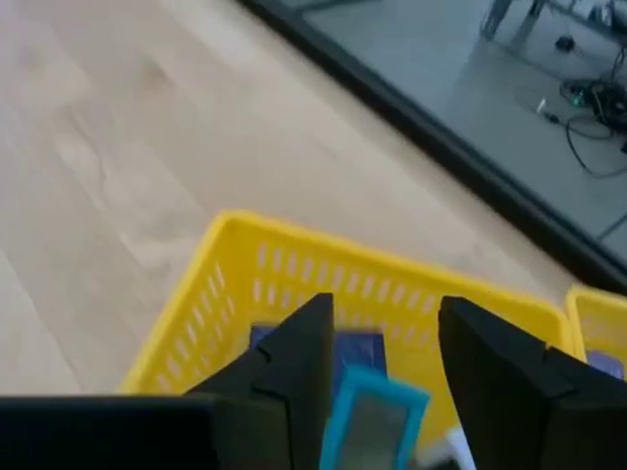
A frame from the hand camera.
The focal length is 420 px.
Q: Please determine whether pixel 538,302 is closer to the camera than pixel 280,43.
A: yes
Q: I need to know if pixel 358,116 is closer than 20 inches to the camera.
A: yes
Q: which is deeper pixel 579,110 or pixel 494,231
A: pixel 579,110
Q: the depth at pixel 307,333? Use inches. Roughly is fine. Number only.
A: 3
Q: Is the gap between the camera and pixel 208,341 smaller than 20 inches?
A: yes
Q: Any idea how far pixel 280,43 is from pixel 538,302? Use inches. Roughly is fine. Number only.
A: 12
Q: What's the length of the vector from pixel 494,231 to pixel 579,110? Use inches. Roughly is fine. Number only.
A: 92
